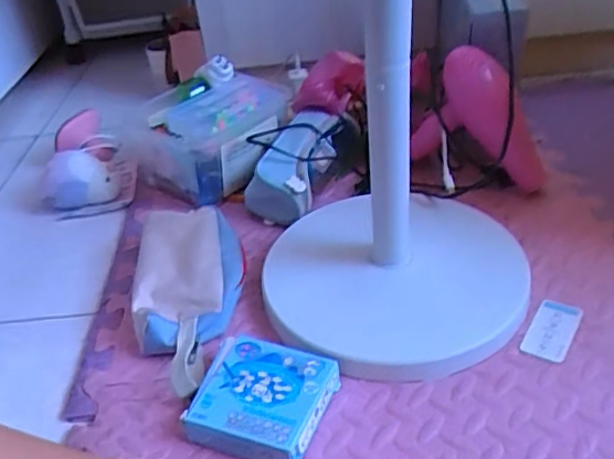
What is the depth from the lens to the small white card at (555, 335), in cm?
60.8
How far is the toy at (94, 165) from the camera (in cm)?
95.5
